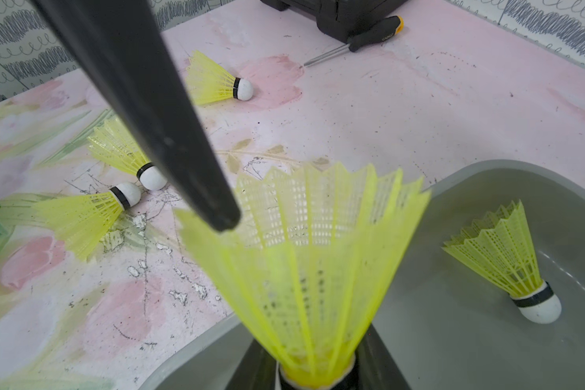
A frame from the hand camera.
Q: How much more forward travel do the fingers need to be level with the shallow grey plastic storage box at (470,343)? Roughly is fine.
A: Approx. 0.07 m.
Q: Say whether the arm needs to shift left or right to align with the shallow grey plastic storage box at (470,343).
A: Right.
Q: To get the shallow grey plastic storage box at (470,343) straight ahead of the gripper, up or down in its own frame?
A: Down.
